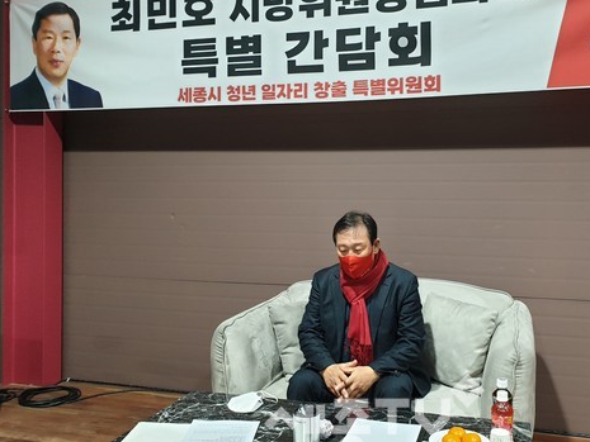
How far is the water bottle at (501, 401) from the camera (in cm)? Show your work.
Edges: (502, 377), (502, 428)
Real size ≈ 14.8 cm
Size in pixels = 428 − 377 = 51 px
Focal length ≈ 570 px
Depth = focal length × real size ÷ size in pixels = 570 × 14.8 ÷ 51 = 165.4 cm
